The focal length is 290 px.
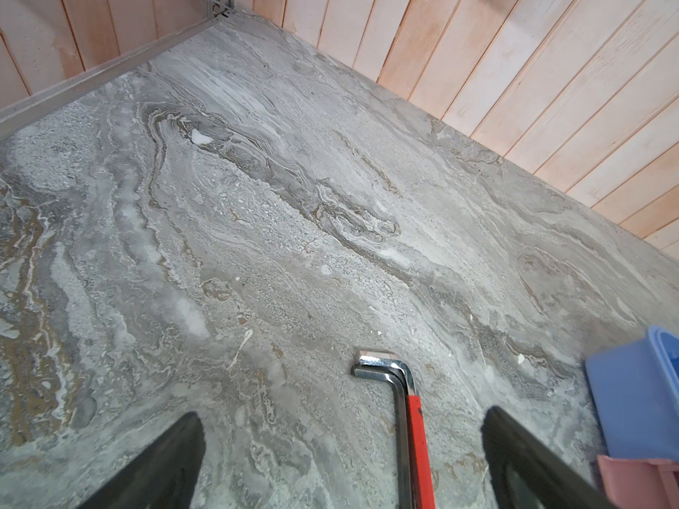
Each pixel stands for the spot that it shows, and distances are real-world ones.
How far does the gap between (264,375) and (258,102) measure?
304mm

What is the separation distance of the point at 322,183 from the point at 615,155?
1.803 feet

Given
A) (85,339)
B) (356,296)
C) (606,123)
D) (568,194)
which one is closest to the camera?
(85,339)

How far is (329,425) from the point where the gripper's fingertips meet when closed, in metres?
0.120

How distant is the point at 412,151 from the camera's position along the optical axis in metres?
0.426

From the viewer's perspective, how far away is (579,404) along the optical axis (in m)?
0.283

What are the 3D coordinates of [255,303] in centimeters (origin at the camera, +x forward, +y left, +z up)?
(22.5, 6.6, -3.7)

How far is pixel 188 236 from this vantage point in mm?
235

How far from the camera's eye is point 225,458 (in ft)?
0.553

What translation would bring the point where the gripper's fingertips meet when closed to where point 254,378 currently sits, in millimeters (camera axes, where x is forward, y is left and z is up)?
(104, 59, -27)

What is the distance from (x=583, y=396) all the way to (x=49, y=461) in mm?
430

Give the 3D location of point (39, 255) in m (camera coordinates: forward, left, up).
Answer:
(0.193, 0.200, -0.001)

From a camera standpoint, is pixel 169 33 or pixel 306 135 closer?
pixel 306 135

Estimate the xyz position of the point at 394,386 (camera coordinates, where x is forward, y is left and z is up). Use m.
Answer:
(0.227, -0.044, -0.100)

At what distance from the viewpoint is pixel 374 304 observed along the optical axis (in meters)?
0.262

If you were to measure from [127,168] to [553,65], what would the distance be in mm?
593

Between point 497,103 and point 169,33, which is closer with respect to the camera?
point 169,33

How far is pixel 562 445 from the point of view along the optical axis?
0.252 metres

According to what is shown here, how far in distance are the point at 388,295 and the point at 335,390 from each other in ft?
0.323

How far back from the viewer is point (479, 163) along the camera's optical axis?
47.8 centimetres

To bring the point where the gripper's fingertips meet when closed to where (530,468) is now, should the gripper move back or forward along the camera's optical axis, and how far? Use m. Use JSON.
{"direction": "back", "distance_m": 0.025}

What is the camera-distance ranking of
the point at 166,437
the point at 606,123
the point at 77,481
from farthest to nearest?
the point at 606,123, the point at 77,481, the point at 166,437

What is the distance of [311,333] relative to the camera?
0.227 meters

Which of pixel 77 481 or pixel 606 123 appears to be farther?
pixel 606 123

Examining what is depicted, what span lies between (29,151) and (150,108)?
0.104 metres

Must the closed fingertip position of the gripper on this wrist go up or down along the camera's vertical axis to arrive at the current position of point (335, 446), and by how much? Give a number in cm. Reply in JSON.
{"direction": "down", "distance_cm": 6.9}

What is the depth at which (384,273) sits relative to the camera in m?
0.286
